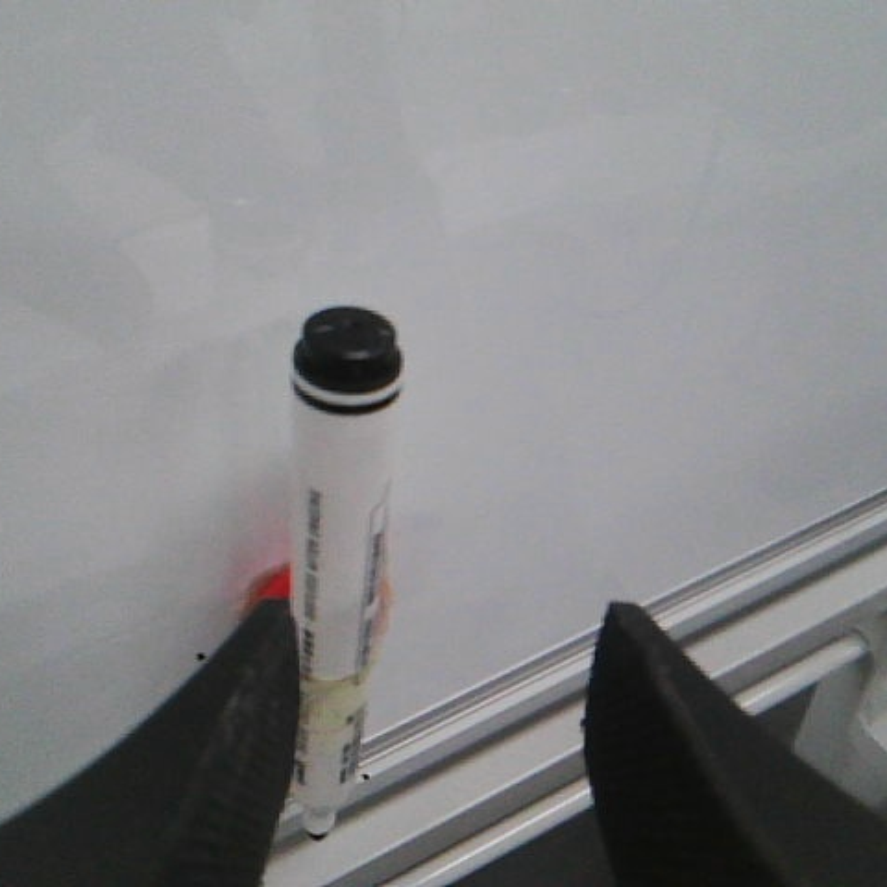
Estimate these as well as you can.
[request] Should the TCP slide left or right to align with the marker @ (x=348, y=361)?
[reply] left
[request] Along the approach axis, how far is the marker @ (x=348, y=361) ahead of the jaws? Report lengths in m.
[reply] roughly 0.017m
